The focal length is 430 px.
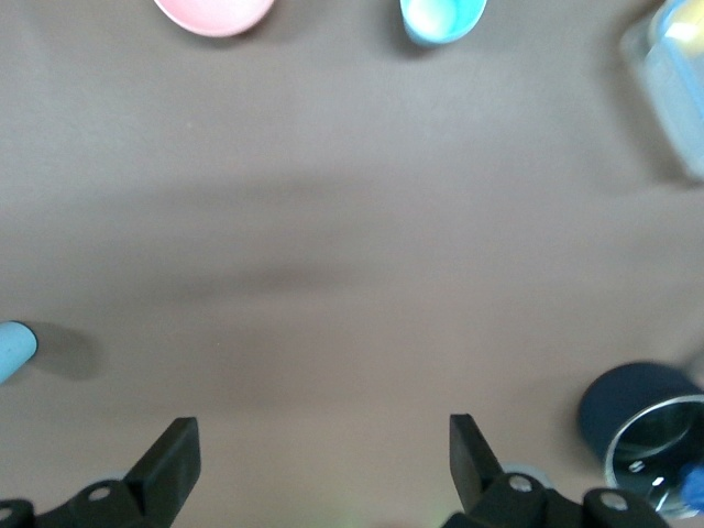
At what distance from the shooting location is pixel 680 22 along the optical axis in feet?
1.253

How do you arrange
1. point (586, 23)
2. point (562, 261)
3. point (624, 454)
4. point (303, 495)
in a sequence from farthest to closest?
point (303, 495) > point (624, 454) > point (562, 261) > point (586, 23)

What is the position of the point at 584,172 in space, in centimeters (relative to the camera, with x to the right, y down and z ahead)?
(26.3, -10.7, 48.3)

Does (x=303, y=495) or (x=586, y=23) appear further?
(x=303, y=495)

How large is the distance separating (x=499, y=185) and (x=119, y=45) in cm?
44.9

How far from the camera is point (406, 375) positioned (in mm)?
572

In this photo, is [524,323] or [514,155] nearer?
[514,155]

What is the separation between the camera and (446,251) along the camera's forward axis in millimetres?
517

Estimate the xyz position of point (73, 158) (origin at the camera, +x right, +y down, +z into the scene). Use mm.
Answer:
(-332, -126, 497)

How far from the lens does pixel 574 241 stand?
50.8 cm

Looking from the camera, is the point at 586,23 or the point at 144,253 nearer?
the point at 586,23

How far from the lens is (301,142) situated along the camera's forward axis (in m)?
0.484

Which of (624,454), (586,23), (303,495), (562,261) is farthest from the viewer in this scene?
(303,495)

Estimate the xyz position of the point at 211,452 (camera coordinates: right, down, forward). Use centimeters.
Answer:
(-21.0, 27.4, 62.1)

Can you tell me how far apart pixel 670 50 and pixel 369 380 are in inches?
18.89

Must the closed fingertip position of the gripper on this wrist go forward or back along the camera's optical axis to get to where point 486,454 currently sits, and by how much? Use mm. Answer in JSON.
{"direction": "back", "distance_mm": 45}

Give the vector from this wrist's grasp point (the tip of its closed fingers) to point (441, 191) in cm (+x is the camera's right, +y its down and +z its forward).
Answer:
(11.2, -14.6, 33.2)

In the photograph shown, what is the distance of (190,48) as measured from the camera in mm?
457

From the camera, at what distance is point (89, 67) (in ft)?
1.528

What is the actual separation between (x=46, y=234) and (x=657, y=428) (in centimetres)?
81.8

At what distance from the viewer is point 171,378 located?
1.919 feet

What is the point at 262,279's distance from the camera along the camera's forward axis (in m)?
0.536

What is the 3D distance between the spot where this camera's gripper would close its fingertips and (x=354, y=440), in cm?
48.2

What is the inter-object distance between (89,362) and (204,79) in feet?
1.341

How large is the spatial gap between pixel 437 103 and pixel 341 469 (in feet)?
1.687

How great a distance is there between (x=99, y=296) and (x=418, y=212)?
1.387ft

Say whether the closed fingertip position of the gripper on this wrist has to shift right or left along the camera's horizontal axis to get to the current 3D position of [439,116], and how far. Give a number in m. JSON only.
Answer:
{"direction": "right", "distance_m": 0.105}
